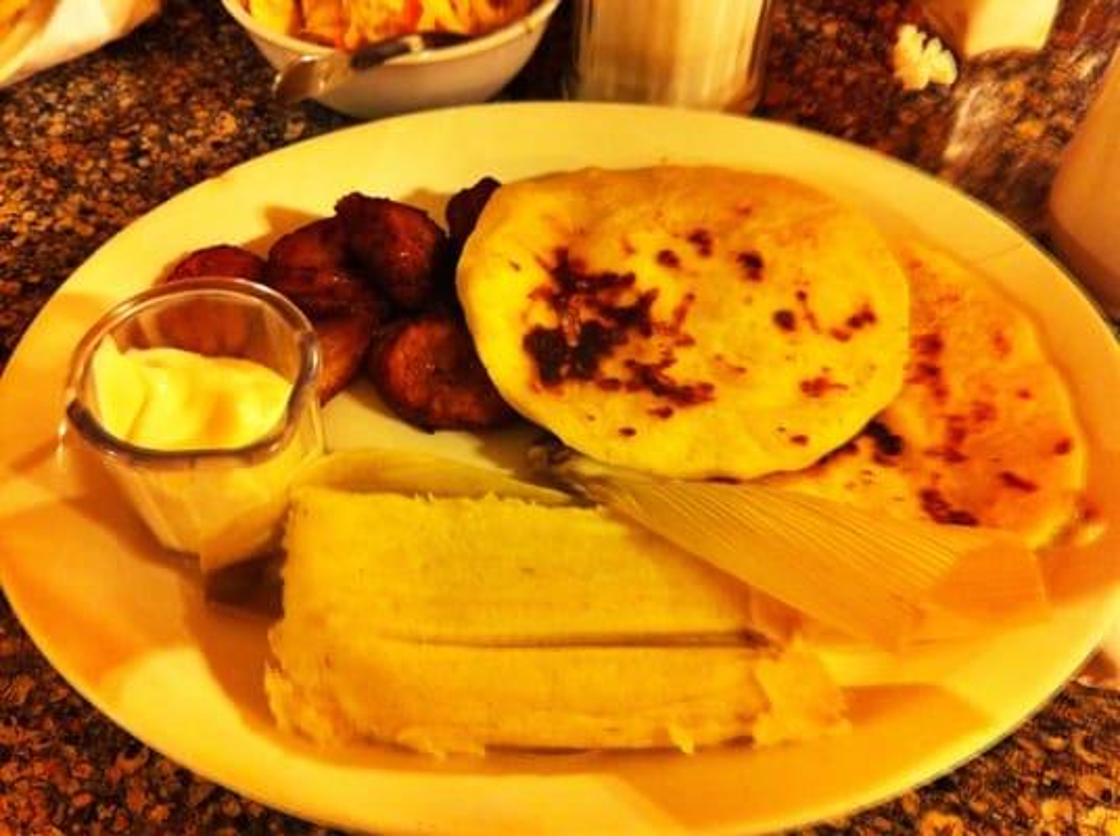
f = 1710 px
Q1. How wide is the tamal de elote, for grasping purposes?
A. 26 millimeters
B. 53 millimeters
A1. B

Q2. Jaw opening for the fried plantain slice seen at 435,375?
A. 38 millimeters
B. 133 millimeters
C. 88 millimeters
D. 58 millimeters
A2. A

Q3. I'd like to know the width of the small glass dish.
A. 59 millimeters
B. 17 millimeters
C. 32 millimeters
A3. A

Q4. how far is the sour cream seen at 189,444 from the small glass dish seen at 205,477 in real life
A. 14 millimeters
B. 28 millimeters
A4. A

